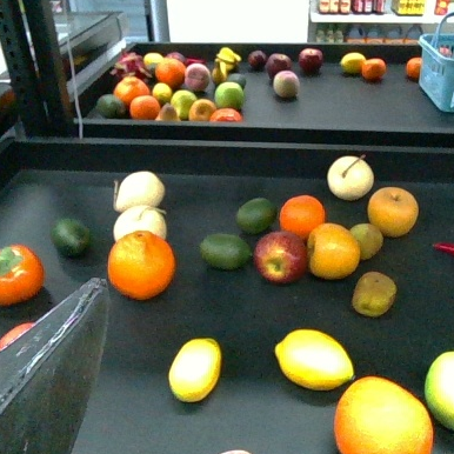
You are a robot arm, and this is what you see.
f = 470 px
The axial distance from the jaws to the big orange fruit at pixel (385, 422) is 200 mm.
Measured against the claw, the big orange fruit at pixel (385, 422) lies right.
